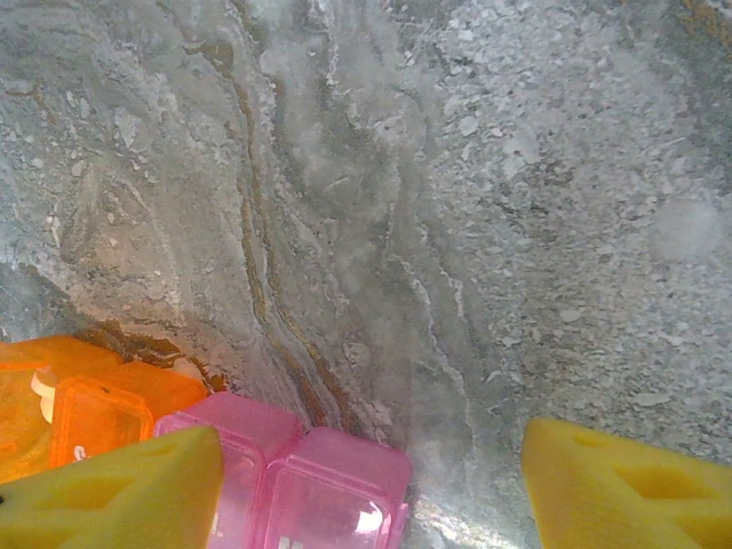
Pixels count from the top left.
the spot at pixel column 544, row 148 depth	9.2 centimetres
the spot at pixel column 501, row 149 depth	9.5 centimetres
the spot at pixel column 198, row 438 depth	8.3 centimetres
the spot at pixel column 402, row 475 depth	10.0 centimetres
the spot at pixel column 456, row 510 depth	10.4 centimetres
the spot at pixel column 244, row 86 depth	11.1 centimetres
